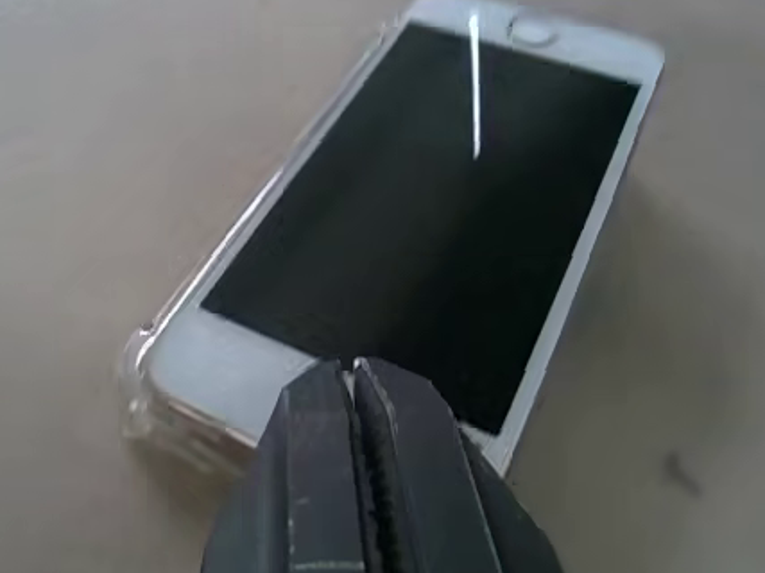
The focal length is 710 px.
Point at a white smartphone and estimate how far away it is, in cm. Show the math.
Location: (420, 239)
Opposite edges: (277, 174), (573, 292)
Apparent size = sqrt((573 - 277)^2 + (292 - 174)^2) = 319 px
Real size: about 5.8 cm
Depth = focal length * real size / apparent size = 710 * 5.8 / 319 = 12.9 cm
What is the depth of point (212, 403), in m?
0.102
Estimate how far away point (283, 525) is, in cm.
6.4
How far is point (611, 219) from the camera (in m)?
0.150
